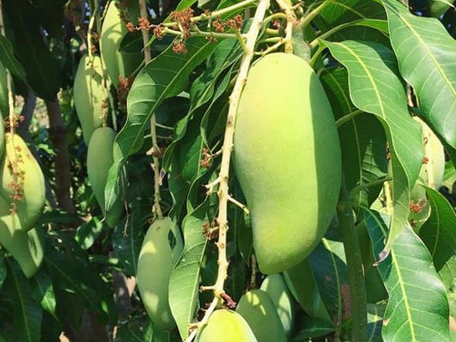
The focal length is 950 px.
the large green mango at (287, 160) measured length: 14.8 cm.
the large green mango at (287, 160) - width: 7.3 cm.
